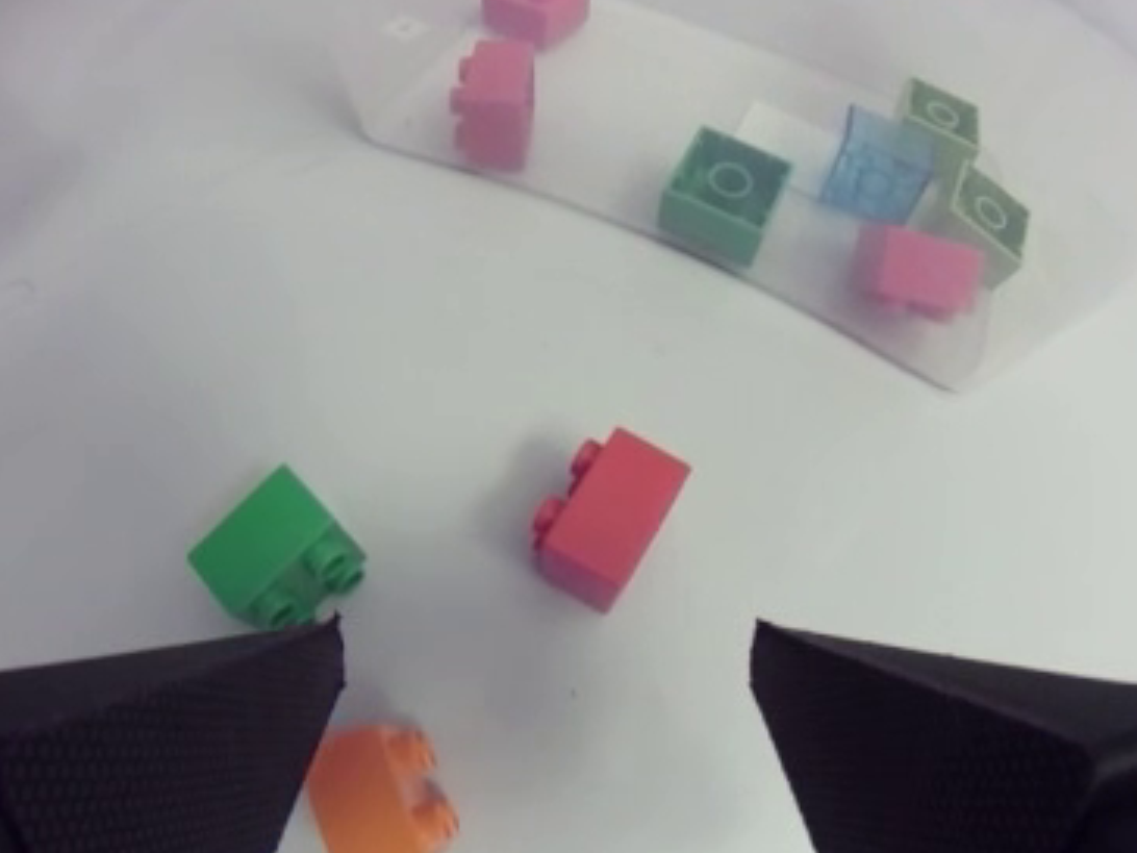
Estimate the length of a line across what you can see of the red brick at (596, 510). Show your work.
Real size ~ 2.1 cm
Endpoints: (563, 491), (651, 543)
Size in the image = sqrt((651 - 563)**2 + (543 - 491)**2) = 102 px
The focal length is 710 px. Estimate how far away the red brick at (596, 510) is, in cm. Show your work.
Distance from the camera = focal length * real size / size in the image = 710 * 2.1 / 102 = 14.6 cm
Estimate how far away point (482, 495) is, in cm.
18.1
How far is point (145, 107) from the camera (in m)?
0.24
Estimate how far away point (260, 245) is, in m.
0.21
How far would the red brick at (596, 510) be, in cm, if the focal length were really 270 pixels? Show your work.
Distance from the camera = focal length * real size / size in the image = 270 * 2.1 / 102 = 5.6 cm
